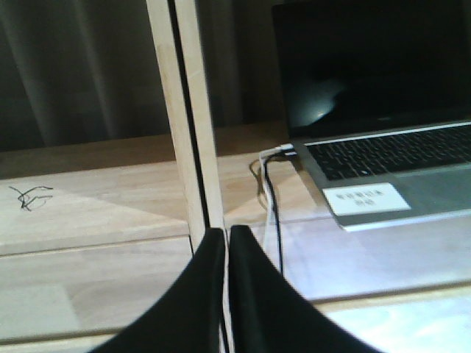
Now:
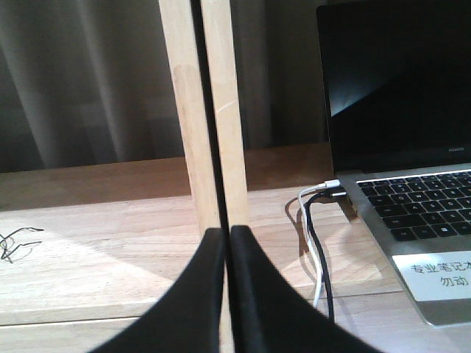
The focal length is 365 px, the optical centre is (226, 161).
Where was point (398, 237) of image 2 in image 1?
[330, 178]
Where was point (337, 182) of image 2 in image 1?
[290, 145]
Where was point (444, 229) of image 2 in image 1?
[365, 172]
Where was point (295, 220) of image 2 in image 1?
[256, 174]
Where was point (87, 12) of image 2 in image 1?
[83, 11]
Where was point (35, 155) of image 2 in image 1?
[37, 137]
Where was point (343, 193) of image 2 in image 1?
[294, 152]
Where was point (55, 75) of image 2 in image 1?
[54, 66]
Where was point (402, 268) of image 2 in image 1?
[329, 196]
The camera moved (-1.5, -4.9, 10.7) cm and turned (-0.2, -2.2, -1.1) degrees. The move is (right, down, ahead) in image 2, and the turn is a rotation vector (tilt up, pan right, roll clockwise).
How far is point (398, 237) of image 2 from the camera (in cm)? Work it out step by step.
Same point in image 1: (330, 178)
Lens distortion: small
Without the rotation = (330, 178) rotated by (0.2, 2.2, 1.1) degrees = (345, 179)
Shift in y = 179 - 237 = -58 px
Pixels from centre = 179 - 161 = 18 px
Depth = (focal length × move down - pixels from centre × move ahead) / shift = (365 × (-4.9) - 18 × 10.7) / (-58) = (-1788.5 - 192.6) / (-58) = -1981.1 / (-58) = 34.2 cm
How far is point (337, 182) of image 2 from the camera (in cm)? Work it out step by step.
Same point in image 1: (290, 145)
Lens distortion: small
Without the rotation = (290, 145) rotated by (0.2, 2.2, 1.1) degrees = (305, 145)
Shift in y = 145 - 182 = -37 px
Pixels from centre = 145 - 161 = -16 px
Depth = (focal length × move down - pixels from centre × move ahead) / shift = (365 × (-4.9) - (-16) × 10.7) / (-37) = (-1788.5 - (-171.2)) / (-37) = -1617.3 / (-37) = 43.7 cm
